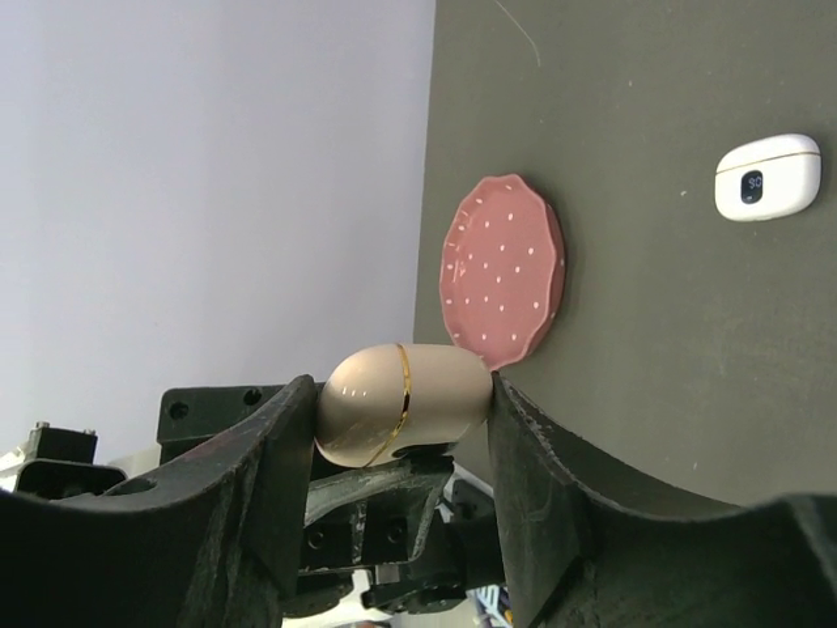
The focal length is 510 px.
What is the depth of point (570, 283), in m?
0.448
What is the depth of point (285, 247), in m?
0.688
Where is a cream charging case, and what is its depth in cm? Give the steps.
Location: (768, 177)
Edges: (760, 140), (775, 217)
Span in the image = sqrt((775 - 760)^2 + (217 - 140)^2) = 78 px
True span: about 4.5 cm
Distance = focal length * true span / span in the image = 510 * 4.5 / 78 = 29.4 cm
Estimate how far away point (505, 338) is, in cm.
51.5
